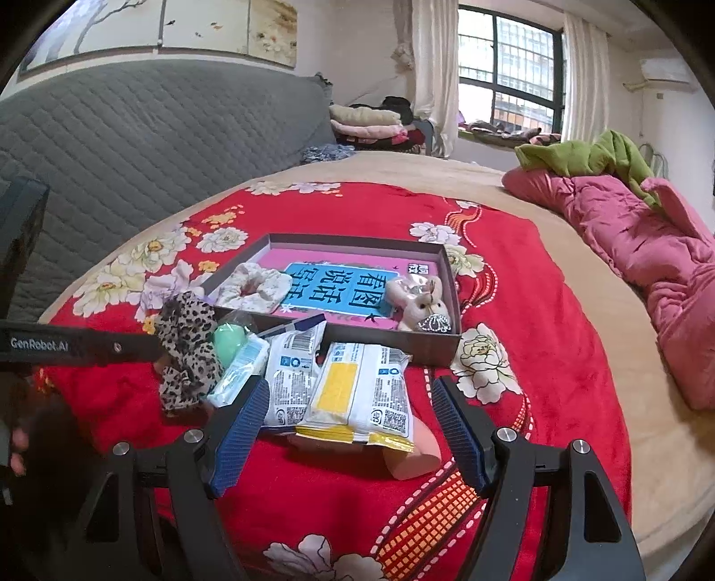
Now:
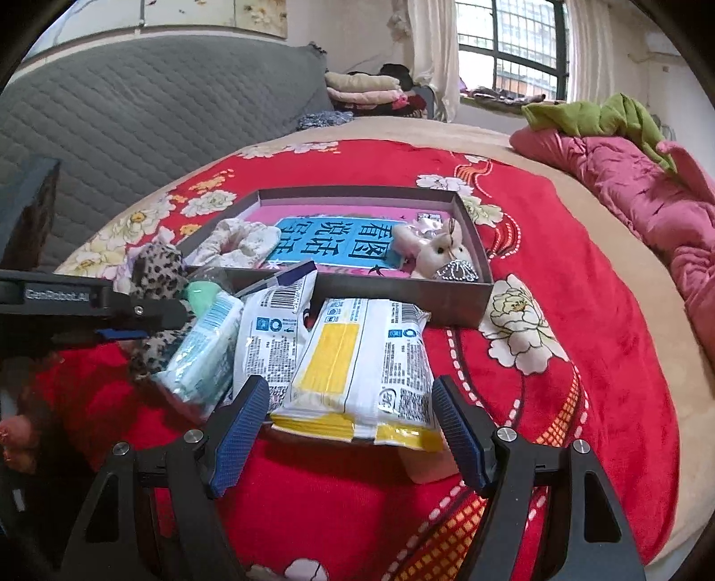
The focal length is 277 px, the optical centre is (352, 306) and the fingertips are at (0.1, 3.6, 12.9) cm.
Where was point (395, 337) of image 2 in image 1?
[383, 374]
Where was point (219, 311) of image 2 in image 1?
[252, 350]
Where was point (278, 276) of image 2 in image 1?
[295, 323]
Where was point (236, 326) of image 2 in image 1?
[265, 361]
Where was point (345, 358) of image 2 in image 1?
[347, 388]
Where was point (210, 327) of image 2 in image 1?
[246, 362]
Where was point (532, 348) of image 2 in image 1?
[490, 384]
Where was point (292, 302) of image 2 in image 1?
[307, 346]
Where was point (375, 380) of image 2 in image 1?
[368, 403]
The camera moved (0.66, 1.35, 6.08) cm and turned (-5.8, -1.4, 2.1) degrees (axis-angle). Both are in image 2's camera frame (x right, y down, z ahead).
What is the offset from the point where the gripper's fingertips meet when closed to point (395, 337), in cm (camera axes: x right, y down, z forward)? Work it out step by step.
Same point in image 1: (383, 374)
Lens distortion: small
Corrected for the turn = (383, 374) rotated by (5.8, 1.4, -2.1) degrees = (391, 344)
Shift in y = 344 - 337 = 7 px, too small to triangulate
Depth by eye ≈ 15.2 cm
Right of the camera = (x - centre x) × depth / focal length = (395 - 352) × 15.2 / 277 = 2.4 cm
Down from the camera = (y - centre y) × depth / focal length = (337 - 306) × 15.2 / 277 = 1.7 cm
From the fingertips = (right, down, depth) - fingertips = (2.4, 1.7, 15.2) - (0.1, 3.6, 12.9) = (2.3, -1.9, 2.3) cm
If I closed now, would that point be between the fingertips? no
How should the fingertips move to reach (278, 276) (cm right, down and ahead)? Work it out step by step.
Same point in image 1: (295, 323)
Lens distortion: small
Corrected for the turn = (295, 323) rotated by (5.8, 1.4, -2.1) degrees = (302, 297)
Shift in x = 302 - 278 = 24 px
Pixels from centre = 302 - 352 = -50 px
Depth = (focal length × move right - pixels from centre × move ahead) / shift = (277 × 0.66 - (-50) × 6.08) / 24 = (182.82 - (-304)) / 24 = 486.82 / 24 = 20.3 cm
Right of the camera ≈ -5.6 cm
Down from the camera ≈ -2.3 cm
From the fingertips = (right, down, depth) - fingertips = (-5.6, -2.3, 20.3) - (0.1, 3.6, 12.9) = (-5.7, -5.9, 7.4) cm
If I closed now, would that point be between the fingertips? no
